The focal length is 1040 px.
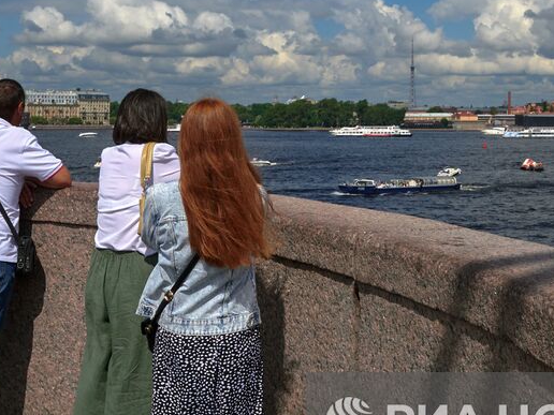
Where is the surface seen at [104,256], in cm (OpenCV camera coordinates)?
(-51, 14, 316)

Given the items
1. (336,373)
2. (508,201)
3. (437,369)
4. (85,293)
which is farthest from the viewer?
(508,201)

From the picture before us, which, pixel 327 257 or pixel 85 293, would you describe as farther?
pixel 85 293

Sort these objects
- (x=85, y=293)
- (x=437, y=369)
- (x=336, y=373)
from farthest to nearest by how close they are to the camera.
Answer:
(x=85, y=293)
(x=336, y=373)
(x=437, y=369)

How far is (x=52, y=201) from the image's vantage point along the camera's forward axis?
366cm

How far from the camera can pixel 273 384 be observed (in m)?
3.08

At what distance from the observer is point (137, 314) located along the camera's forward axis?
2967mm

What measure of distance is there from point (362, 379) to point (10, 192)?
1424mm

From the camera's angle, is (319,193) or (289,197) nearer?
(289,197)

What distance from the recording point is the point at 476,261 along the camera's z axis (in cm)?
232

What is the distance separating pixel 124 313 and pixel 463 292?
1241mm

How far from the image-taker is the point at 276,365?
3.06 metres

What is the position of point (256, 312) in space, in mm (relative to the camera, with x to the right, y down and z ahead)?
(-53, 272, 2761)

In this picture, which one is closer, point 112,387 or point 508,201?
point 112,387

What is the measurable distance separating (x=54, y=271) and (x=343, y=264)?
1367 millimetres

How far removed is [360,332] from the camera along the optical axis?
2732 mm

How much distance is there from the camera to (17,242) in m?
3.55

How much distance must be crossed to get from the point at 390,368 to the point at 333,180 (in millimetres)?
60741

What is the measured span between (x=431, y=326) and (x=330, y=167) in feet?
250

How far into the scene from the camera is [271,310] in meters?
3.08

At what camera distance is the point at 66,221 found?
3642 millimetres

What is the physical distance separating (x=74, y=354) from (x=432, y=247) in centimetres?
168

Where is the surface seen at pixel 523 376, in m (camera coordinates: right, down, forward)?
(0.48, 0.33, 2.06)
